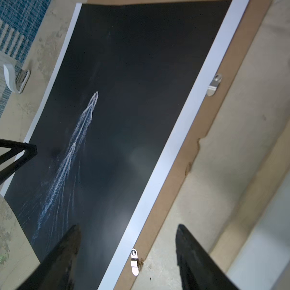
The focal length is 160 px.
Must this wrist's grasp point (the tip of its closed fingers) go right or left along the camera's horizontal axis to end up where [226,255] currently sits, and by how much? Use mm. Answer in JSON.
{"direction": "right", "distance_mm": 72}

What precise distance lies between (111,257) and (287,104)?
226 mm

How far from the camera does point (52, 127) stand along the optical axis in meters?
0.29

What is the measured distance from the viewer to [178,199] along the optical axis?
17.3 centimetres

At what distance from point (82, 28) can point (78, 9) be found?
5.3 centimetres

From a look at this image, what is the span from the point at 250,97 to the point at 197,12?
116 millimetres

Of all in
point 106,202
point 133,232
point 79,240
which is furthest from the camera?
point 106,202

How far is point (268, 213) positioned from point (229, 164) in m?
0.04

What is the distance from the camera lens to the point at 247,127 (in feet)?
0.52

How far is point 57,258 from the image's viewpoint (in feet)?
0.21

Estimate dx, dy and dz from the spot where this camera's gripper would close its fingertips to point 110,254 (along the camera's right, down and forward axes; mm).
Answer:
(-31, 73, 98)

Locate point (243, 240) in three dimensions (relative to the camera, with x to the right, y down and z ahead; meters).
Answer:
(0.072, 0.066, 0.130)

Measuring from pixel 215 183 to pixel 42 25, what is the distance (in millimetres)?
503

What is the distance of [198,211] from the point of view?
0.535 ft

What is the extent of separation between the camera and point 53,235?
9.41 inches

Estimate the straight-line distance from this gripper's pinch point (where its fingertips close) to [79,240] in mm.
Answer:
29

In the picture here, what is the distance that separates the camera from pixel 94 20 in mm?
283

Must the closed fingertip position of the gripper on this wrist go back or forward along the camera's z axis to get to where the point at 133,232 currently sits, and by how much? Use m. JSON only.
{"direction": "forward", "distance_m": 0.091}

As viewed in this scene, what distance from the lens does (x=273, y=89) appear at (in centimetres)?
15.4

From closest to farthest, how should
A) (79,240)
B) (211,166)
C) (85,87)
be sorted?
1. (79,240)
2. (211,166)
3. (85,87)

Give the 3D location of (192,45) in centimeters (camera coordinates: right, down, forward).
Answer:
(5.3, -10.6, 19.1)

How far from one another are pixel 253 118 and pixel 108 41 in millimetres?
227

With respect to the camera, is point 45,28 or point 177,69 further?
point 45,28

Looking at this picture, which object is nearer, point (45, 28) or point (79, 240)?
point (79, 240)

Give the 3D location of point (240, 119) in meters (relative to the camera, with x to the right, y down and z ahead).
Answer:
(0.087, -0.022, 0.161)

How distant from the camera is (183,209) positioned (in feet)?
0.56
